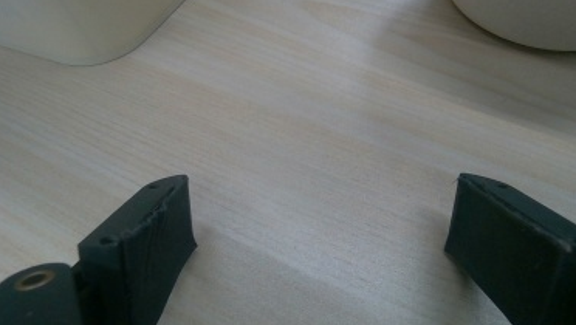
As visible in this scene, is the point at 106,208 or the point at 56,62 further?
the point at 56,62

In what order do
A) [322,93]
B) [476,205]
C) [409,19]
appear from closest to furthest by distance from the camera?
1. [476,205]
2. [322,93]
3. [409,19]

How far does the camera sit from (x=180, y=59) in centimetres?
14.6

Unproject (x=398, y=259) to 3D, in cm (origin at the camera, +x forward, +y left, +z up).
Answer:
(10.1, -3.4, -2.9)

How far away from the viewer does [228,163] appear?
0.120m

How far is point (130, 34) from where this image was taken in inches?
5.66

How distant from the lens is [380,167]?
4.62 inches

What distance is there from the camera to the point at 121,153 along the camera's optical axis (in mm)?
122

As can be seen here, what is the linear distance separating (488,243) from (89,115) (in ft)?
0.461

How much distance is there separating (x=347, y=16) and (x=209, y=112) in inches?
3.19

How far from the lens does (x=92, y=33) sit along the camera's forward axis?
0.133m

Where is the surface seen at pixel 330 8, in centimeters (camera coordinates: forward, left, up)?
(16.1, -2.0, 7.4)

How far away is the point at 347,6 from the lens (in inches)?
6.37

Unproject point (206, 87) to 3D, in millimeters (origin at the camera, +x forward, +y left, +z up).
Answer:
(138, 33, 31)

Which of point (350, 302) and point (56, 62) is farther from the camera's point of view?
point (56, 62)

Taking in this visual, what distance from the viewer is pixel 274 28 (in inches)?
6.10

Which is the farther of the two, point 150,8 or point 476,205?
point 150,8

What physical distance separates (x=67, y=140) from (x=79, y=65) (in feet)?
0.128

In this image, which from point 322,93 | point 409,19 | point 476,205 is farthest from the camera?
point 409,19

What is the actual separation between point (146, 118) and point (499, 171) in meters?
0.131

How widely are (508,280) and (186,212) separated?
2.91 inches

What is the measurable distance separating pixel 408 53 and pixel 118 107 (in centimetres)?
12.2

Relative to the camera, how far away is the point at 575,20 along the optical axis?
0.405 ft
